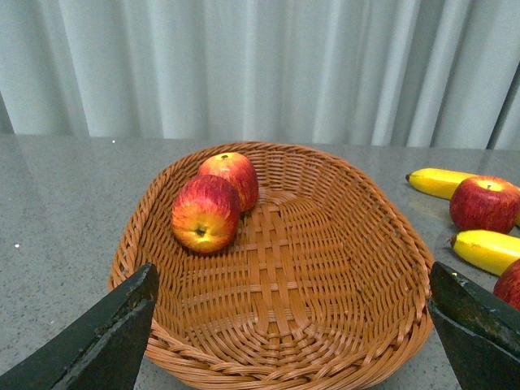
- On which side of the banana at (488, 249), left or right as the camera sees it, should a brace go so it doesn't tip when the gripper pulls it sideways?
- Left
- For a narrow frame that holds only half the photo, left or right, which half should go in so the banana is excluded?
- Left
